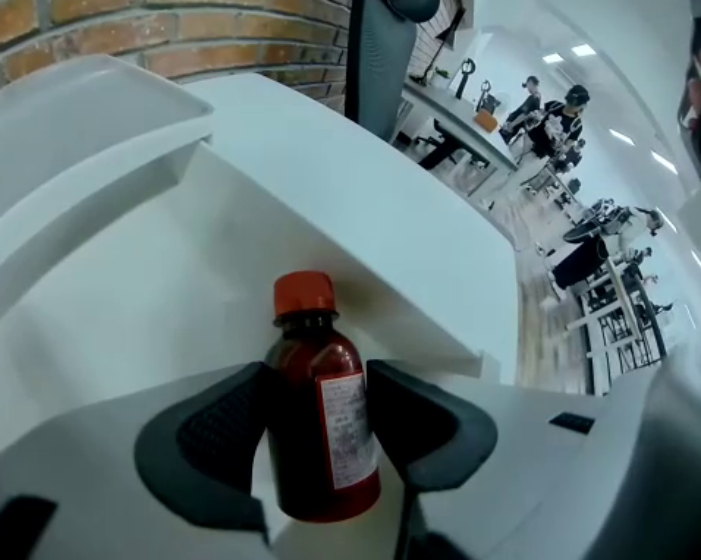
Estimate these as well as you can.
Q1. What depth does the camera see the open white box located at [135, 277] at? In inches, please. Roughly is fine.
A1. 4

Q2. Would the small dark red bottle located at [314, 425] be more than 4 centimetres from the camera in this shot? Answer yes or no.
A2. Yes

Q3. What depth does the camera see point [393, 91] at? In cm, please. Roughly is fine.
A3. 51

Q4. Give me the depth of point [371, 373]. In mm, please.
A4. 107

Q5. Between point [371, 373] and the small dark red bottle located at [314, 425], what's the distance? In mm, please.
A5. 36

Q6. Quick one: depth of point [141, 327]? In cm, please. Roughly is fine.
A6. 9

